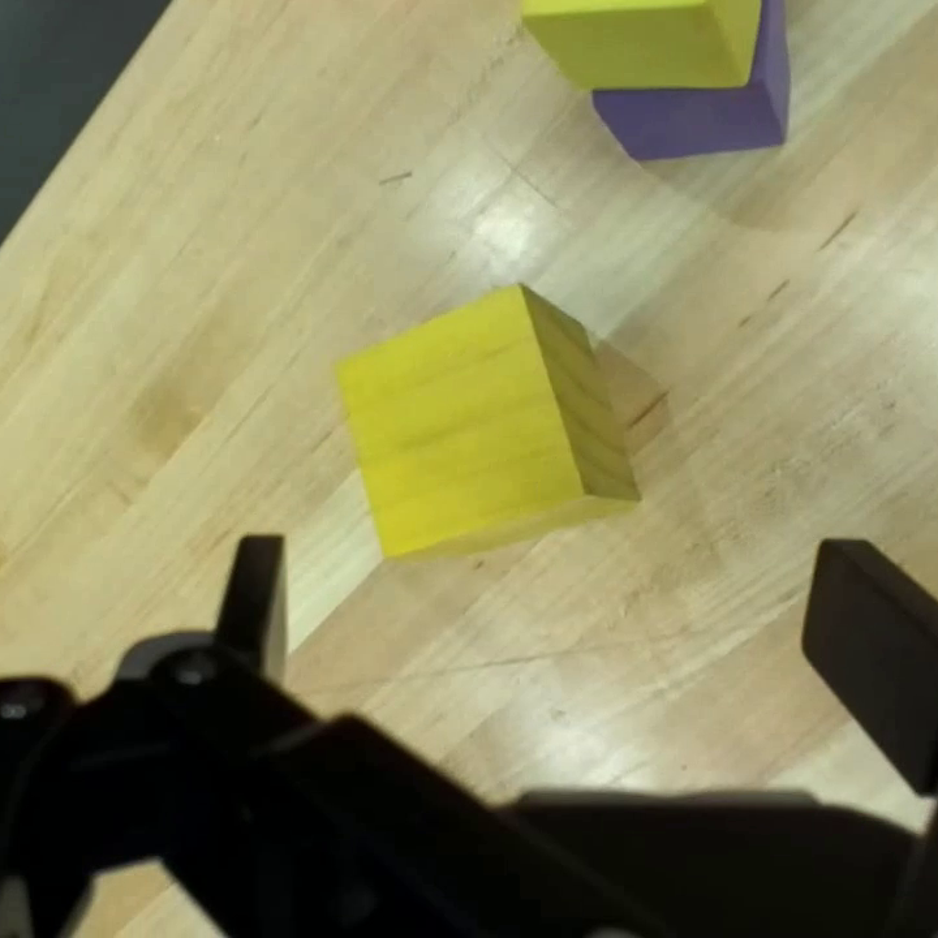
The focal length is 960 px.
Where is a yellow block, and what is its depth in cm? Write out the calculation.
Position in the image: (625, 43)
Endpoints: (541, 44), (754, 44)
Size in the image = 754 - 541 = 213 px
Actual size ≈ 4.2 cm
Distance from the camera = focal length × actual size / size in the image = 960 × 4.2 / 213 = 18.9 cm
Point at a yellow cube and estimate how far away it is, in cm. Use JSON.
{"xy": [486, 431], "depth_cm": 21.5}
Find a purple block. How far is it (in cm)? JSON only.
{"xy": [671, 121], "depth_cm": 22.7}
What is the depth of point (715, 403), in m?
0.24
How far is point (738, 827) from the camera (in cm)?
9.1
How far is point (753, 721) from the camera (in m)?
0.23
